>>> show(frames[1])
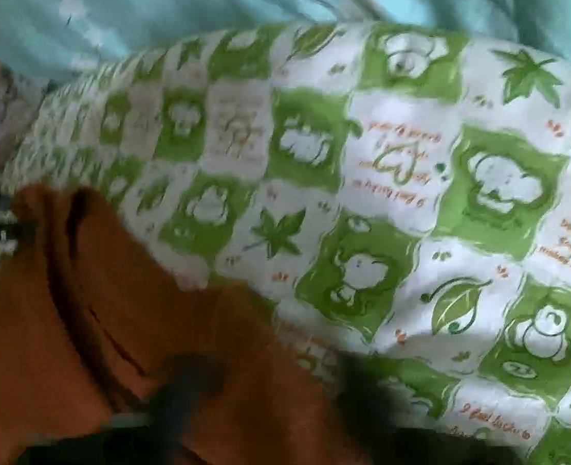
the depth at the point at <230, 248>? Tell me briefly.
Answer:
Roughly 13.5 cm from the viewpoint.
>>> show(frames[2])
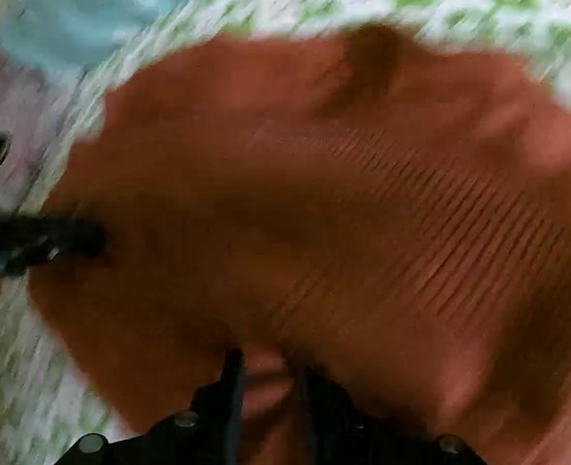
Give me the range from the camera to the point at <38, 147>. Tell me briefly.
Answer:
The camera is 47.5 cm from the point at <38, 147>.
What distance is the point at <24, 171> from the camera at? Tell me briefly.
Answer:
Depth: 46.9 cm.
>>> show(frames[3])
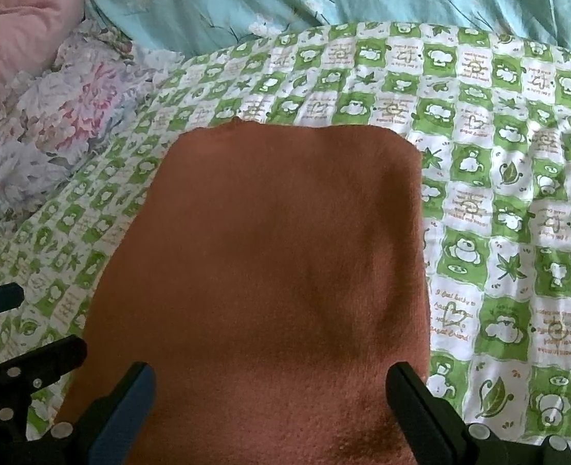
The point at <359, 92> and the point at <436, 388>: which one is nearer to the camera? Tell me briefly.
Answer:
That's the point at <436, 388>.
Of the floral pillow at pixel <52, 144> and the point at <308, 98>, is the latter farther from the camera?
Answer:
No.
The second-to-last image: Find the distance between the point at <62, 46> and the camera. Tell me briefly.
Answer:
43.0 cm.
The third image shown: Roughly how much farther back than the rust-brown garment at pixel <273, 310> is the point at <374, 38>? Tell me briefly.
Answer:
Around 15.9 cm deeper.
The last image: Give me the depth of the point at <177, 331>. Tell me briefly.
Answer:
I'd say 16.4 cm.
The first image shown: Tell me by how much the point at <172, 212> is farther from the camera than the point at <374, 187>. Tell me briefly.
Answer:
3.6 cm more distance.
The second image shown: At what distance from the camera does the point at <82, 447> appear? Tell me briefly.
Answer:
Maybe 5.3 cm.
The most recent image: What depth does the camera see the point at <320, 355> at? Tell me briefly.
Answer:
13.8 cm or so.
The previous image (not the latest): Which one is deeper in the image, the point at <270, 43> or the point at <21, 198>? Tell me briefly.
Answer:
My answer is the point at <21, 198>.
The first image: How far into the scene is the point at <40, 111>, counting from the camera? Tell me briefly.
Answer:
Somewhere near 38.4 cm.
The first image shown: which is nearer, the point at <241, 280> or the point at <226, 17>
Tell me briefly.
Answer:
The closer one is the point at <241, 280>.
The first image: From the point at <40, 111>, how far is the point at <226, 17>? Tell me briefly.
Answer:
It comes to 43.5 cm.
